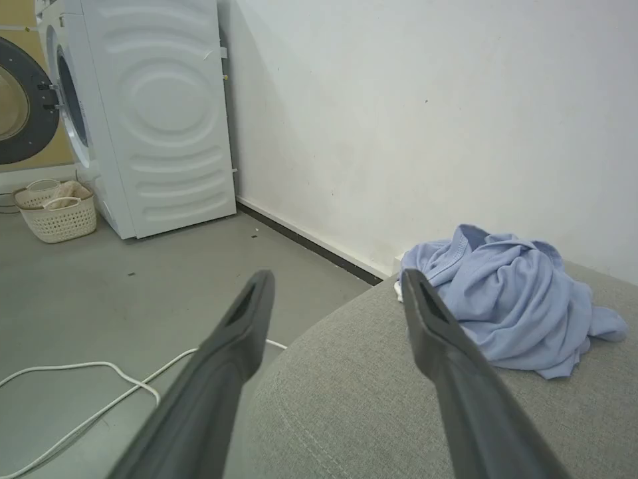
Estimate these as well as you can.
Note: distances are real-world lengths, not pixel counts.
(1) Give an estimate of the distance between point (623, 358) and point (154, 161).
Solution: 143.7 cm.
(2) Depth estimate for point (623, 358), please.
Solution: 29.1 cm.
(3) Can you estimate how far point (222, 60) is from point (92, 429)?
Solution: 128.8 cm.
(4) I'm wondering how far point (410, 180) is from point (412, 60).
Solution: 29.3 cm.
(5) Which is closest to the camera between point (222, 60) and point (412, 60)?
Solution: Point (412, 60).
(6) What's the depth to point (410, 180)?
Solution: 85.9 cm.
(7) Find the distance between point (588, 432) and the camera.
Solution: 23.7 cm.
